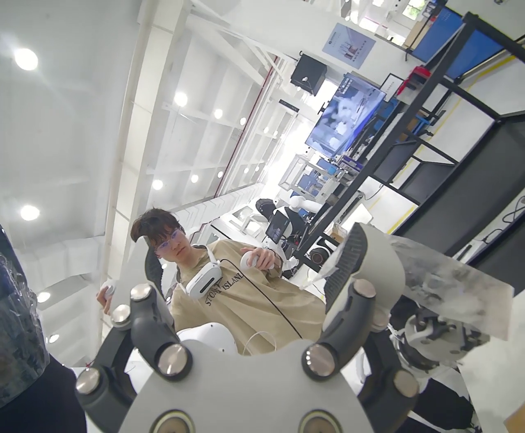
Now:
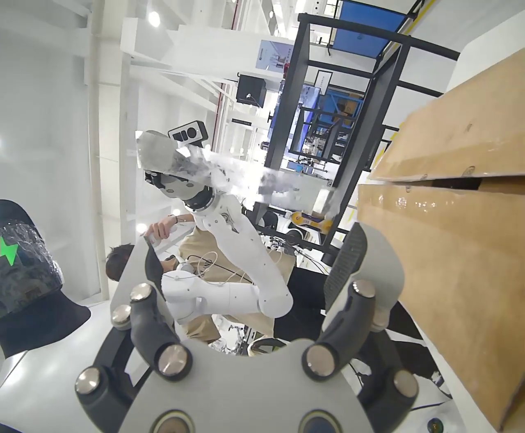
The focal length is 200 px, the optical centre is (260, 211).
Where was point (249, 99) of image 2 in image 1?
[305, 83]
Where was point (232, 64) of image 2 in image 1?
[298, 40]
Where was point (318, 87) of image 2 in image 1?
[384, 92]
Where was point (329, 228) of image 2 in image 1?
hidden
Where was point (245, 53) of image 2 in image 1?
[316, 31]
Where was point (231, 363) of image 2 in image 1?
on the gripper
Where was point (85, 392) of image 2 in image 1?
on the gripper
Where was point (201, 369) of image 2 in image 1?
on the gripper
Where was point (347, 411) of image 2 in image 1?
on the gripper
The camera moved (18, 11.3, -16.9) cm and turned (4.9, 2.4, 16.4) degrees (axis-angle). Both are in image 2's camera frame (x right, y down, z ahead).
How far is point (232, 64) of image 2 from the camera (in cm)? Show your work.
In image 1: (298, 40)
Lens distortion: too large to triangulate
Estimated depth ≈ 296.1 cm
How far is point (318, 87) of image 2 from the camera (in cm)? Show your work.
In image 1: (384, 92)
Lens distortion: too large to triangulate
Estimated depth ≈ 270.1 cm
